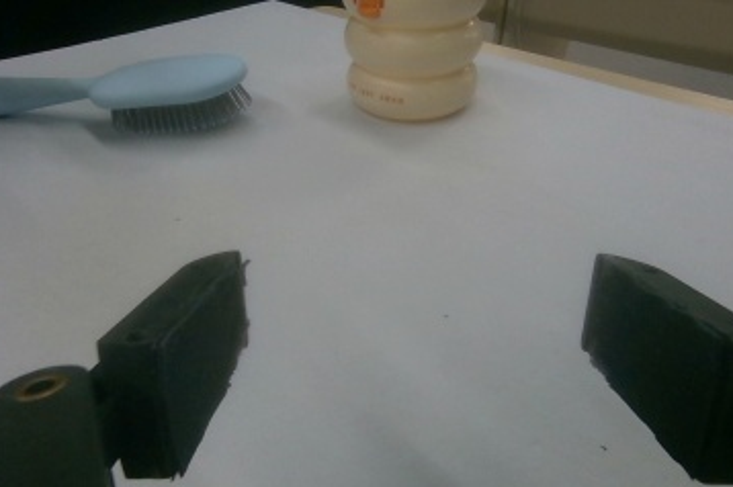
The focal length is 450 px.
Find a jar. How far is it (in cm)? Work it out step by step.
Pixel: (412, 64)
Endpoints: (353, 61), (473, 61)
Size in the image = 473 - 353 = 120 px
Physical size ≈ 8.8 cm
Depth = focal length · physical size / size in the image = 450 · 8.8 / 120 = 33.0 cm
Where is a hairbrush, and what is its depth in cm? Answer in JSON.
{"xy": [119, 91], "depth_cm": 31.2}
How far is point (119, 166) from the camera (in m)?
0.298
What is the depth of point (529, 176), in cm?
28.0
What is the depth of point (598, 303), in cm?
9.5
